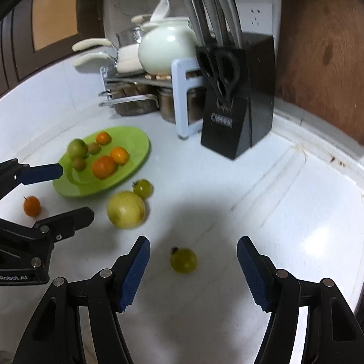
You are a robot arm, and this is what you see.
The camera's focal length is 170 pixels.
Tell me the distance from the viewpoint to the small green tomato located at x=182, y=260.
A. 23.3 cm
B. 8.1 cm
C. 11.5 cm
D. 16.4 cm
D. 16.4 cm
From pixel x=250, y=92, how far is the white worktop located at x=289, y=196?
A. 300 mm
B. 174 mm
B. 174 mm
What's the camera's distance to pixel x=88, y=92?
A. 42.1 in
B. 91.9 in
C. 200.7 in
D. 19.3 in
D. 19.3 in
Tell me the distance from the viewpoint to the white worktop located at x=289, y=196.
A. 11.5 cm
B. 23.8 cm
B. 23.8 cm
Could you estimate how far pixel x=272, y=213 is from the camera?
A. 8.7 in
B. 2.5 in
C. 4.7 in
A. 8.7 in
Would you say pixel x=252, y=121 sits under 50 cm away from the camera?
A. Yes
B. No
A. Yes
